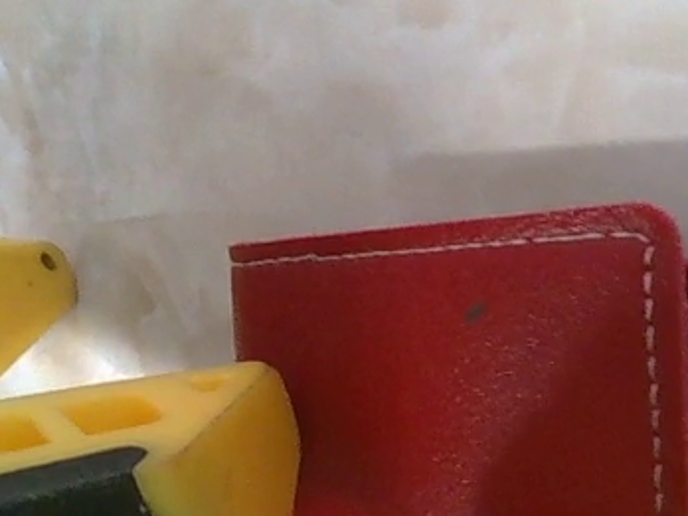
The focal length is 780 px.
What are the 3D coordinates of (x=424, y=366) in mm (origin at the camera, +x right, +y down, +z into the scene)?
(10, 14, 97)

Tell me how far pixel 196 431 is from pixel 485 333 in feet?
0.113

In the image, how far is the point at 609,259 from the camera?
8.0cm

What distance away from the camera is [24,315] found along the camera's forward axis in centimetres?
18.6

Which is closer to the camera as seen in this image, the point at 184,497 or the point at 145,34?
the point at 184,497

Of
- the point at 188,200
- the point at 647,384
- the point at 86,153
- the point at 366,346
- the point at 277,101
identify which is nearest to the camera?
the point at 647,384

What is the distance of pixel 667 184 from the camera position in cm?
8.6

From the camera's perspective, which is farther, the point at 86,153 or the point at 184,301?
the point at 86,153

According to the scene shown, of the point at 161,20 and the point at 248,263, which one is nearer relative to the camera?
the point at 248,263

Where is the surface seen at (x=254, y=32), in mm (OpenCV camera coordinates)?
(-15, -38, 136)

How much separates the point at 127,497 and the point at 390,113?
66mm

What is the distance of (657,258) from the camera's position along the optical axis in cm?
7.7

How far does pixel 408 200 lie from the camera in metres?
0.115

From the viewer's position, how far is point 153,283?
0.546ft

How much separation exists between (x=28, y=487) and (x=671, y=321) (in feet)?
0.208

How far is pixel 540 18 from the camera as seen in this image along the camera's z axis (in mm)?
96

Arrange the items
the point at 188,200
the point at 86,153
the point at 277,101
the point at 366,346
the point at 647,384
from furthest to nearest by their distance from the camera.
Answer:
the point at 86,153, the point at 188,200, the point at 277,101, the point at 366,346, the point at 647,384

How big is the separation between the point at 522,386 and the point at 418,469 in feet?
0.066

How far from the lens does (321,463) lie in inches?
4.37

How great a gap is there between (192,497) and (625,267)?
5.1 cm

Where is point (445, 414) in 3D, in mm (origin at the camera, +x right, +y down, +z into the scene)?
(13, 19, 95)

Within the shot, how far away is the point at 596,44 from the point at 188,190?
0.087 meters

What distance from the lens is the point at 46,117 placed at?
0.193 m
